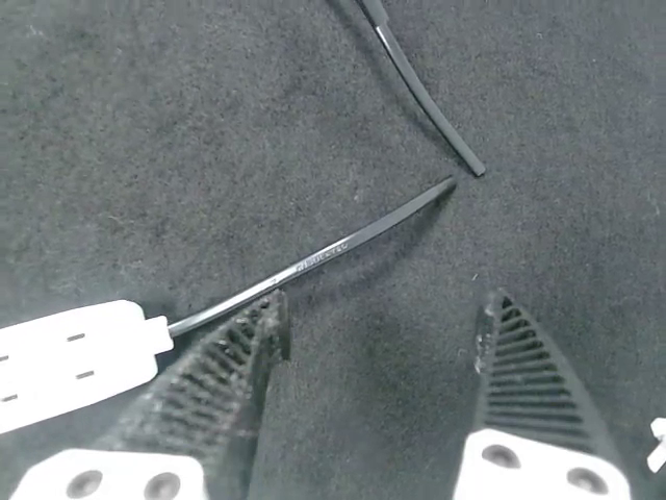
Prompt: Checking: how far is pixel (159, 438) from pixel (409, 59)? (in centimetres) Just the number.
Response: 17.5

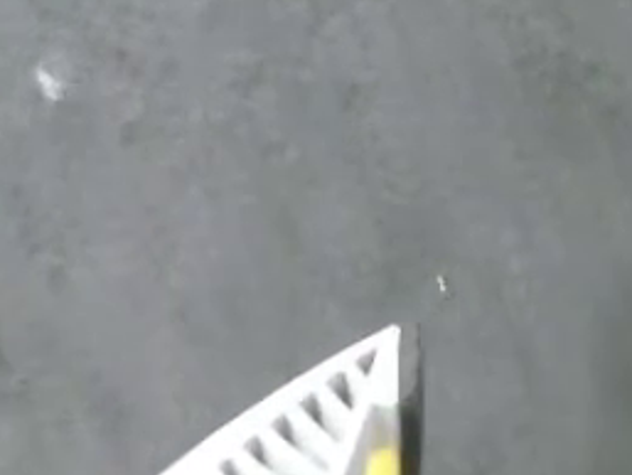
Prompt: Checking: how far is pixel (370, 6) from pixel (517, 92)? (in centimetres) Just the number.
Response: 3.1

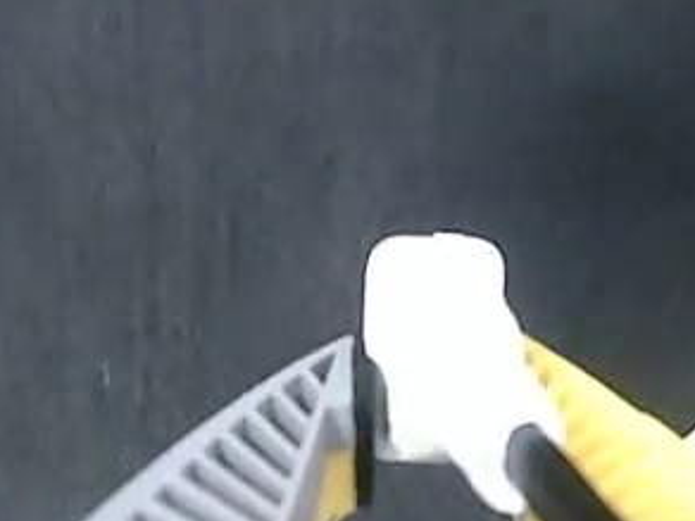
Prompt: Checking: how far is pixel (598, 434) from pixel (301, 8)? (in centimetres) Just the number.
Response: 9.8

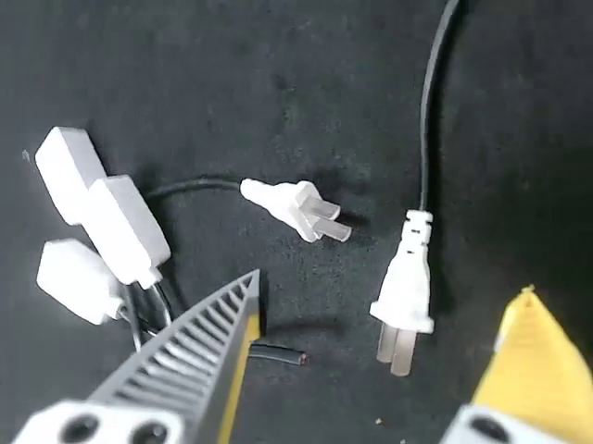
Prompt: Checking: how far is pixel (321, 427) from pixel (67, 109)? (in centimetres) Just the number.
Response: 22.6

